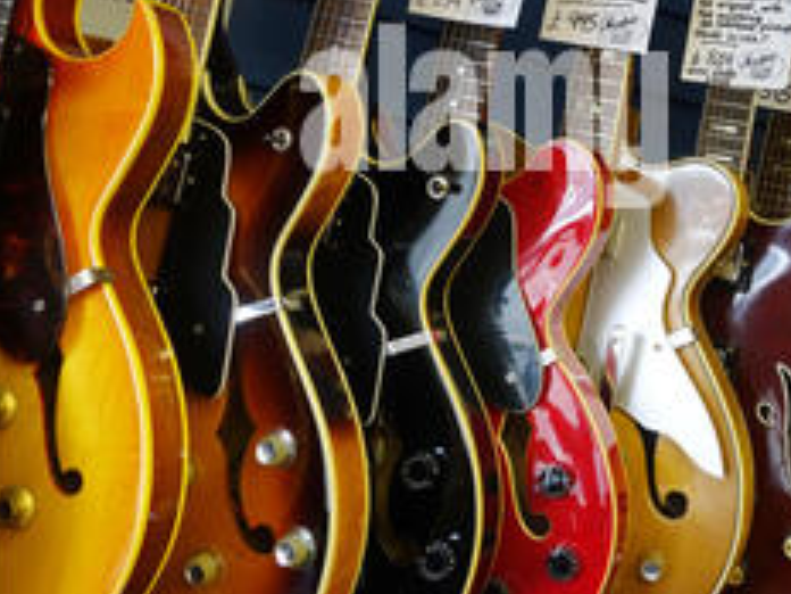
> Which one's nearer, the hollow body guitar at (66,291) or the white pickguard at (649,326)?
hollow body guitar
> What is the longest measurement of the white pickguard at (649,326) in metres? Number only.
0.24
